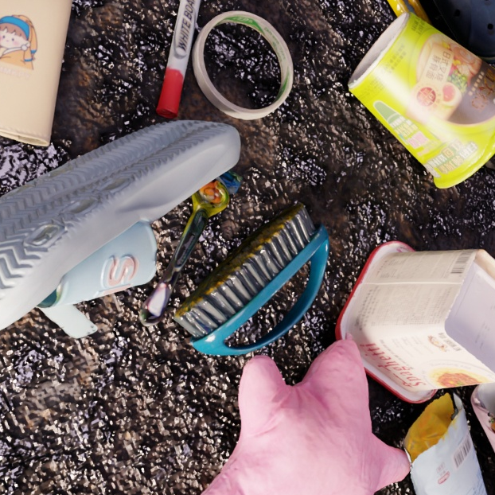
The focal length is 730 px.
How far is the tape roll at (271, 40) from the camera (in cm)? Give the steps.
Edge pixels: (243, 11), (243, 120)
True size across the view ≈ 8.8 cm
Size in the image = 120 - 11 = 109 px
Depth = focal length · true size / size in the image = 730 · 8.8 / 109 = 58.9 cm
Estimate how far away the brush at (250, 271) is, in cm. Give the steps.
Edge pixels: (196, 350), (326, 229)
True size across the view ≈ 13.5 cm
Size in the image = √((326 - 196)² + (350 - 229)²) = 178 px
Depth = focal length · true size / size in the image = 730 · 13.5 / 178 = 55.4 cm
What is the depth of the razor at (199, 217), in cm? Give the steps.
Edge pixels: (231, 170), (140, 320)
True size across the view ≈ 13.2 cm
Size in the image = √((231 - 140)² + (320 - 170)²) = 175 px
Depth = focal length · true size / size in the image = 730 · 13.2 / 175 = 55.1 cm
